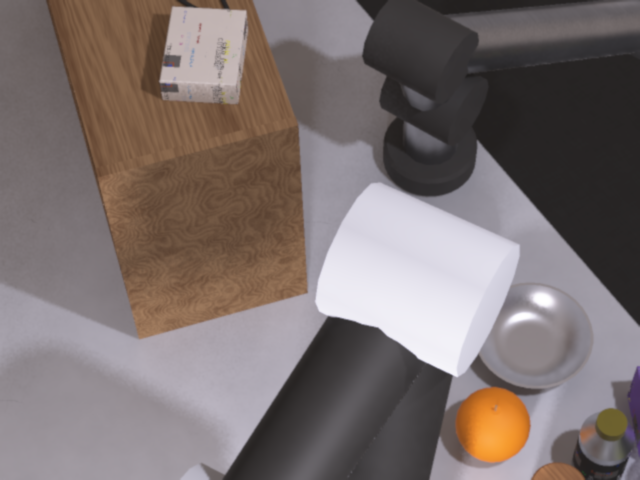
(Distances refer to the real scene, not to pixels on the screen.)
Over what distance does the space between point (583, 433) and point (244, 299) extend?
397 millimetres

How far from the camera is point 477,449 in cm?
162.6

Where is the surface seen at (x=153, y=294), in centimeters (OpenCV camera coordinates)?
(-17.4, 5.7, 167.7)

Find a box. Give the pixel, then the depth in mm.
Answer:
(204,55), 1500 mm

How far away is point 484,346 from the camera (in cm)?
171.7

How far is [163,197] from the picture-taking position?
152.9 cm

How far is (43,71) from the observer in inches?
76.29

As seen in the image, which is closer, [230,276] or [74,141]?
[230,276]

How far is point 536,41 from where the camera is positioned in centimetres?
169.7

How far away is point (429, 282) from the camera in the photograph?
3.713 feet

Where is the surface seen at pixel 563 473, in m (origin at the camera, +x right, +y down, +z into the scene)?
(0.237, 0.227, 1.559)

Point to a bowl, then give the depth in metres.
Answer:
(538,337), 1.736 metres

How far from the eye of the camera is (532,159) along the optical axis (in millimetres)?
2750

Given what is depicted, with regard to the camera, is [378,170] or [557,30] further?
[378,170]

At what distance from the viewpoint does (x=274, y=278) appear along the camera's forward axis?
1.73 meters

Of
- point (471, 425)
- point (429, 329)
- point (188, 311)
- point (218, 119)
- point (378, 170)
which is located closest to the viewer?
point (429, 329)

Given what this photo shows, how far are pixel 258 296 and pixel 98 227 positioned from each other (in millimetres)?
214

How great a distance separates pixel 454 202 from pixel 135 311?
393mm

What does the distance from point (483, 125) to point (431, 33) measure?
1.21 meters
